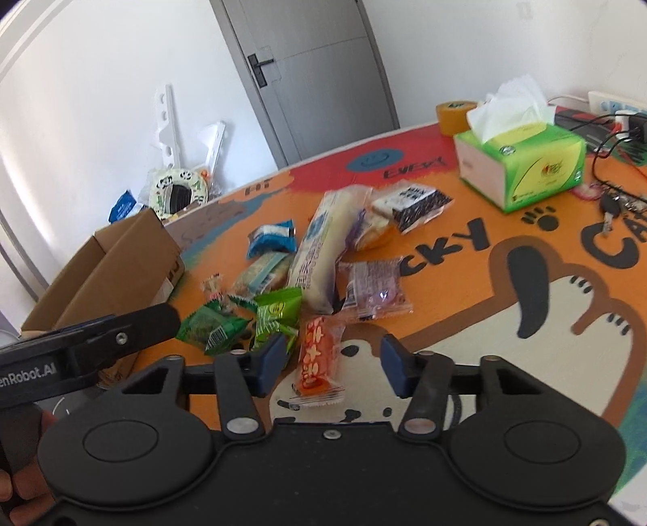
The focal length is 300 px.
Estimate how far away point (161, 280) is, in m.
0.313
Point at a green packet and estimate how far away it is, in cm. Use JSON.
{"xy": [210, 329], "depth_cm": 22.3}
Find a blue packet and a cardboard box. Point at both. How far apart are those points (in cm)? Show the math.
Blue packet: pixel (268, 238), depth ≈ 31.3 cm
Cardboard box: pixel (531, 163), depth ≈ 22.7 cm
Difference in the image plane ≈ 26.2 cm
Depth difference = 31.3 - 22.7 = 8.6 cm
Total distance = √(difference in the image plane² + depth difference²) = √(26.2² + 8.6²) = 27.6 cm
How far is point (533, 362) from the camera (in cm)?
15.0
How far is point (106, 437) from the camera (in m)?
0.042
